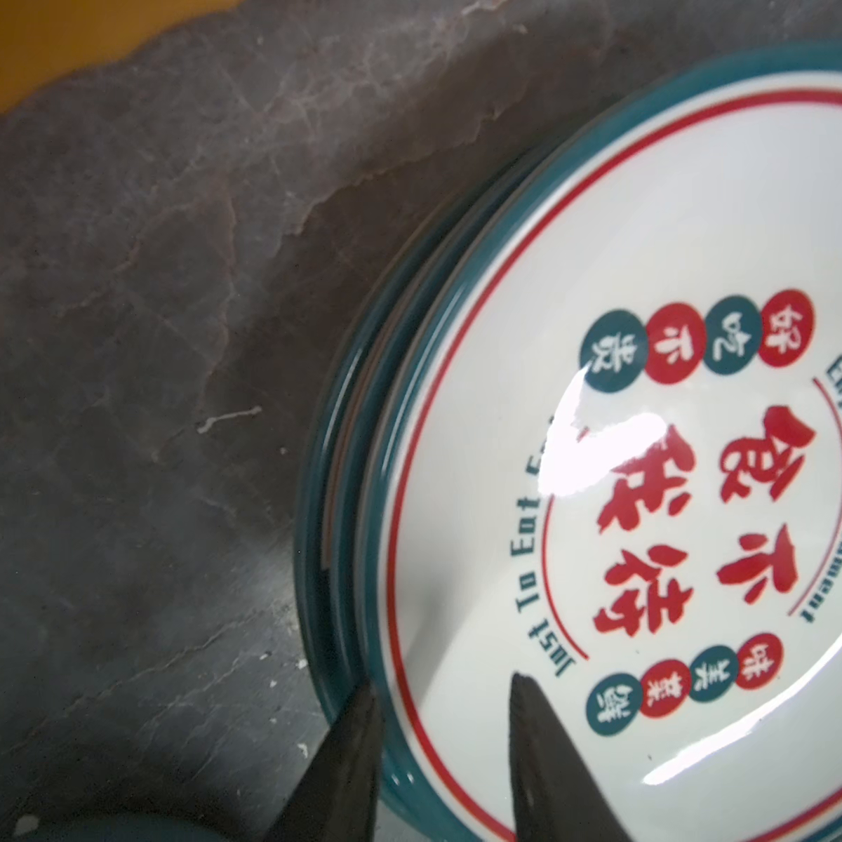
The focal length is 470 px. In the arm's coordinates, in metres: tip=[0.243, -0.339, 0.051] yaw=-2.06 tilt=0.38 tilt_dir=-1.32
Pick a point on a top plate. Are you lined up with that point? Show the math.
Top plate: pixel (727, 511)
Spot straight below the gripper: (428, 660)
Error right in the picture ≈ 0.089 m
Error up in the picture ≈ 0.020 m
Picture right, in the arm's axes = (cos(yaw), sin(yaw)) = (cos(-2.06), sin(-2.06)) = (-0.470, -0.883)
Picture up, in the arm's axes = (-sin(yaw), cos(yaw)) = (0.883, -0.470)
Move = error right * picture right + error up * picture up = 0.089 * (-0.470, -0.883) + 0.020 * (0.883, -0.470) = (-0.024, -0.088) m
New position = tip + move = (0.243, -0.339) + (-0.024, -0.088) = (0.219, -0.427) m
Distance to move = sqrt((-0.024)^2 + (-0.088)^2) = 0.091 m
Lined up (within 0.02 m)? 0.091 >= 0.02, so no
